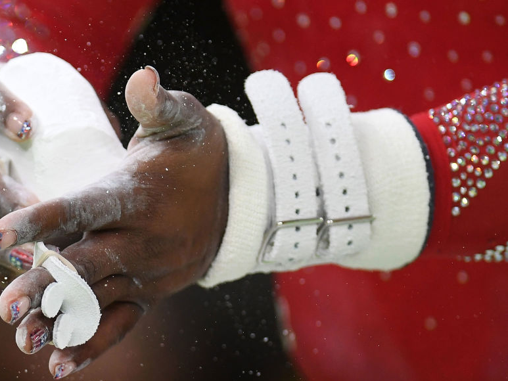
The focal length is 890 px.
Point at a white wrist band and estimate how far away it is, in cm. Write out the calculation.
Position in the image: (323, 182)
Edge pixels: (230, 173), (429, 194)
Span in pixels = √((429 - 230)² + (194 - 173)²) = 200 px
Physical span ≈ 8.1 cm
Depth = focal length · physical span / span in pixels = 890 · 8.1 / 200 = 36.0 cm
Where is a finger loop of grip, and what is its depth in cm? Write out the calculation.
Position in the image: (68, 300)
Edge pixels: (41, 242), (82, 343)
Span in pixels = √((82 - 41)² + (343 - 242)²) = 109 px
Physical span ≈ 3.6 cm
Depth = focal length · physical span / span in pixels = 890 · 3.6 / 109 = 29.4 cm
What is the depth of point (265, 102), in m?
0.356
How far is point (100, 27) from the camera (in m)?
0.380
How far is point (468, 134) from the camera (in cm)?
37.2
